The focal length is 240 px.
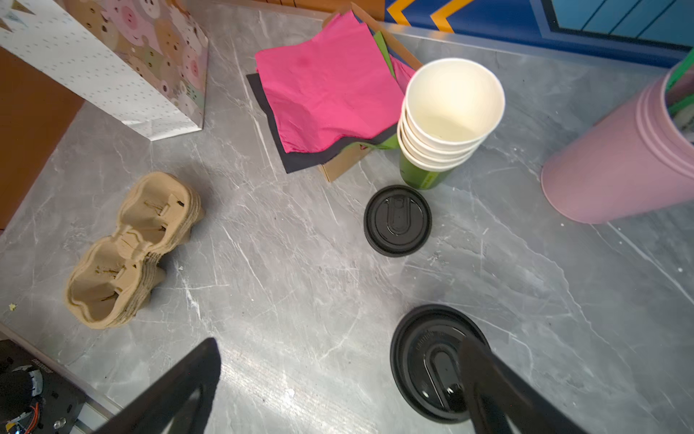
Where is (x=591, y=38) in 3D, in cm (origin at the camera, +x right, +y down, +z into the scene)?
(40.5, -25.7, 39.0)

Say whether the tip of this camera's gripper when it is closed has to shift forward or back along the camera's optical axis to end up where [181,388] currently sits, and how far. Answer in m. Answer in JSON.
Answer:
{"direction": "back", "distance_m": 0.022}

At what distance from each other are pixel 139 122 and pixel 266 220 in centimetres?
27.4

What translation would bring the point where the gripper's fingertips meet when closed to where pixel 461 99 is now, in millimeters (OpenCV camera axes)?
(120, -152, 143)

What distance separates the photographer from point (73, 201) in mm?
467

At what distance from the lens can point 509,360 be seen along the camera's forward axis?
0.996ft

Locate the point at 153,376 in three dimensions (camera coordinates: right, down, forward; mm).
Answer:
(-276, 232, 363)

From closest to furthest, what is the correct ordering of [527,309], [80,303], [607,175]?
[607,175] < [527,309] < [80,303]

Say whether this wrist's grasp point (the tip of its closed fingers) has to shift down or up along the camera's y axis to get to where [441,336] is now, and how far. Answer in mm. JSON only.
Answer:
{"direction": "down", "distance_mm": 54}

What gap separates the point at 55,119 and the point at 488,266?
2.777ft

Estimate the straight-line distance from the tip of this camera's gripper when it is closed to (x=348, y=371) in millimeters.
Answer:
278

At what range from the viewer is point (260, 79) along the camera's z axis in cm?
39.3

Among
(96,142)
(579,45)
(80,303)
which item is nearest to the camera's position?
(80,303)

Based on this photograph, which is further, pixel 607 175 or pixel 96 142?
pixel 96 142

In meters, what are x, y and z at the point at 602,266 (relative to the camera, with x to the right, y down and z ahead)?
(0.340, 0.068, 0.314)

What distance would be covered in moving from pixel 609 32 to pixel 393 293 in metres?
0.501

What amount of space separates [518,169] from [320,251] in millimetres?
315

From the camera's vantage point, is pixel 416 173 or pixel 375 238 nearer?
pixel 416 173

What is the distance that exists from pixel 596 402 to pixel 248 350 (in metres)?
0.434

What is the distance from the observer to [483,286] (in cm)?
32.8

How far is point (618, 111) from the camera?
24.8 cm

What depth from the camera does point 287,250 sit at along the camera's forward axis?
38.0cm

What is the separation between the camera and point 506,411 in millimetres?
69

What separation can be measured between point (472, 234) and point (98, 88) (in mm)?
571

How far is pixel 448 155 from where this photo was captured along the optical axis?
0.238 meters

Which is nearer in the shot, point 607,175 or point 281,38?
point 607,175

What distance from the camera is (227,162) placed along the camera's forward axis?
0.436 meters
